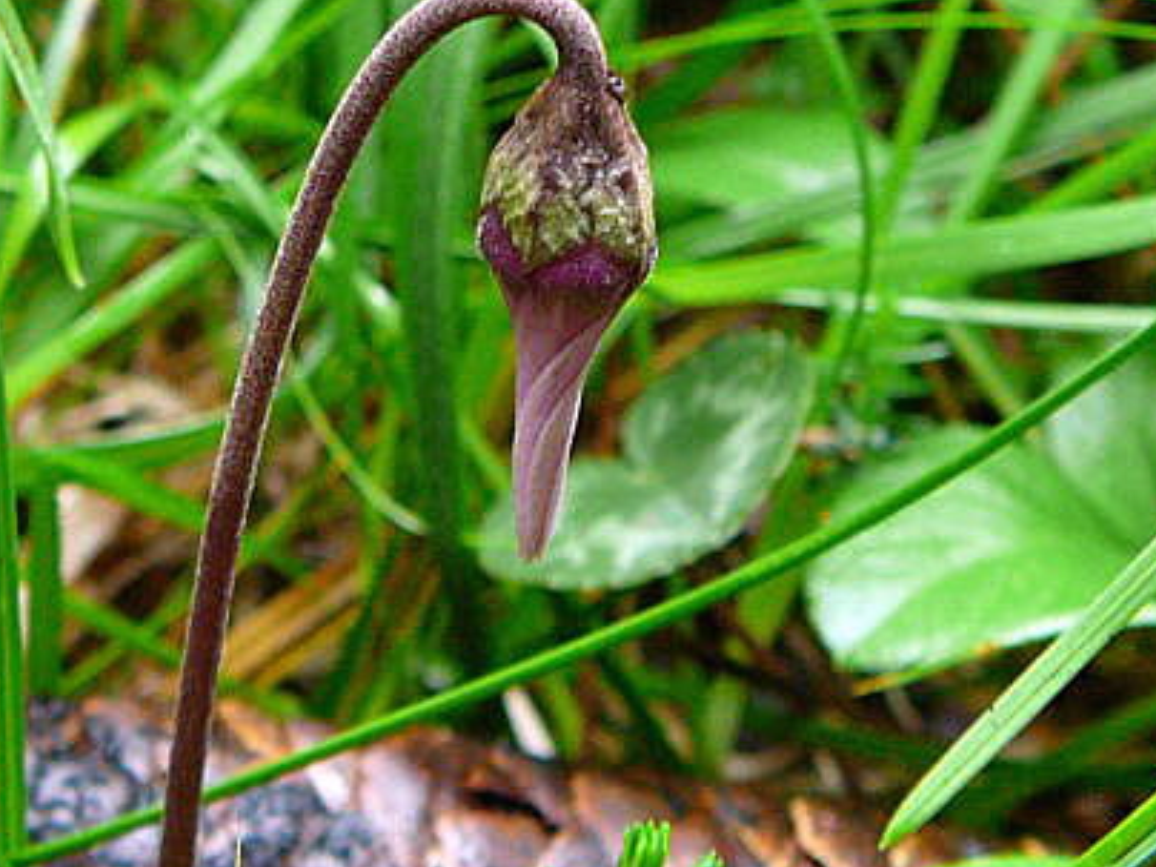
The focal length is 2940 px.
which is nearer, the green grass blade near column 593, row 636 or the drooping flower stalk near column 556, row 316 The drooping flower stalk
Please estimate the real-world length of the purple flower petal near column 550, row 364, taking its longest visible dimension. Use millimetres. 21 mm
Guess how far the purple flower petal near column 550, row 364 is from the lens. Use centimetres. 21 cm
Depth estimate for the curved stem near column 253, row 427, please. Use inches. 8 in
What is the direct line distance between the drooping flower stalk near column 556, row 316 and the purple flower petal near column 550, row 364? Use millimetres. 5 mm
